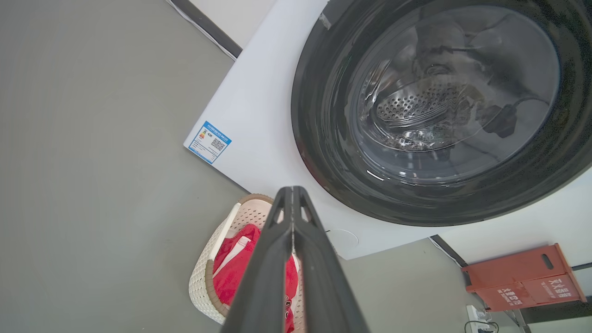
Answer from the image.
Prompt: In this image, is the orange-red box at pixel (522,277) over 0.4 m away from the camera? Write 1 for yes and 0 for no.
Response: 1

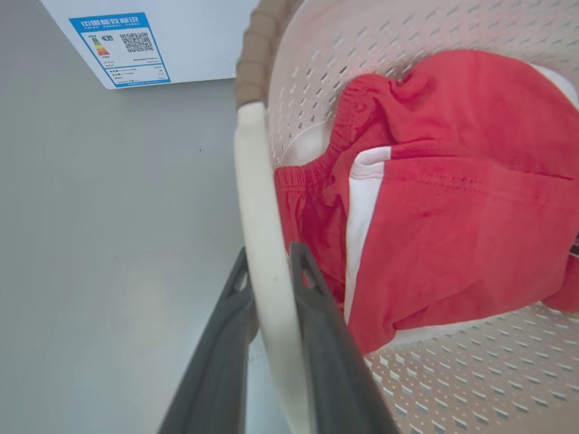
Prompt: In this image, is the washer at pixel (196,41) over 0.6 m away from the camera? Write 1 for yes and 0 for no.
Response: 0

